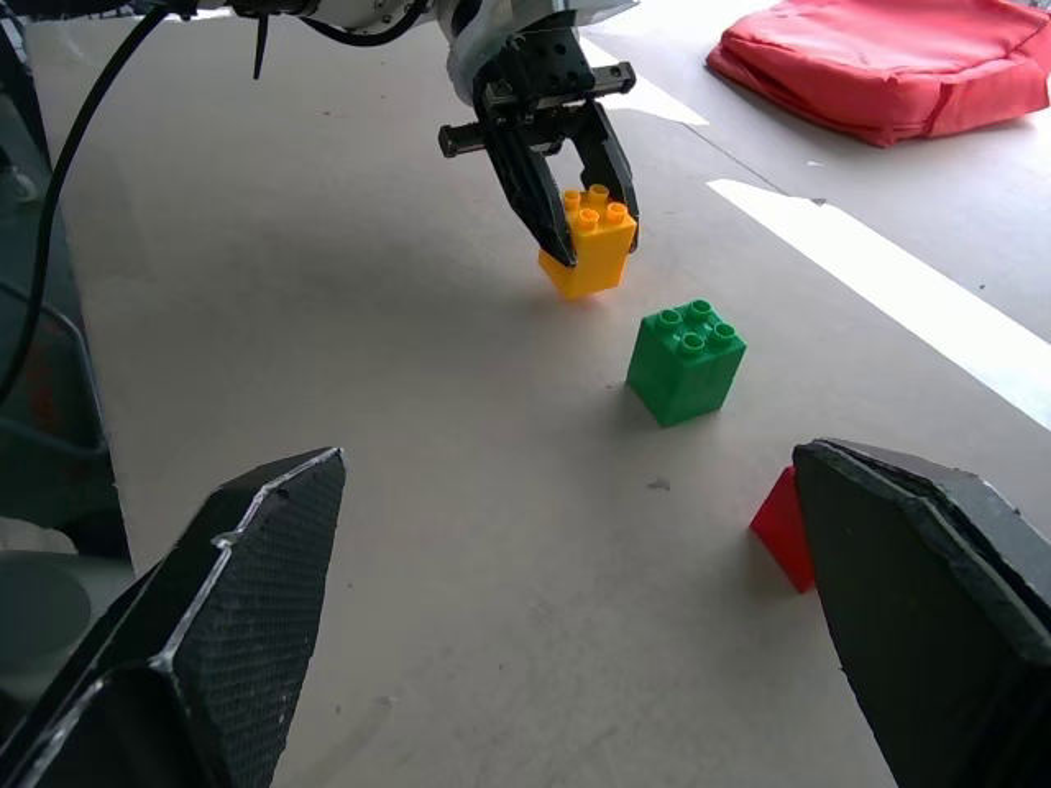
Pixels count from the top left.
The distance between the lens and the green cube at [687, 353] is 0.247 metres.
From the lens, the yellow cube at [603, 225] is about 0.294 metres away.
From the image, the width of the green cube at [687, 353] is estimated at 0.047 metres.
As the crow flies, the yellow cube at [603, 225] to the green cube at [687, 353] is 0.082 metres.
